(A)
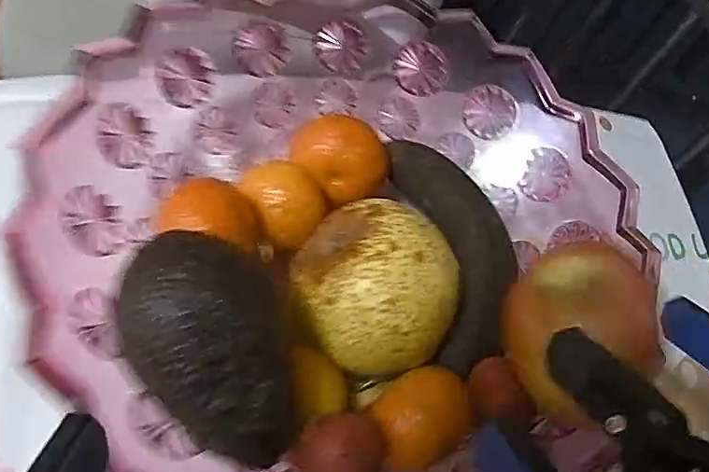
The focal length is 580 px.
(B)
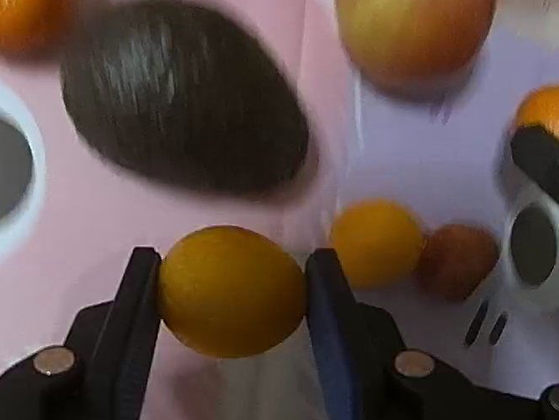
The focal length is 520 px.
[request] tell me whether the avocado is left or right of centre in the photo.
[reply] left
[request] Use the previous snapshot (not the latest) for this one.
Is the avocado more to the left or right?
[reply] left
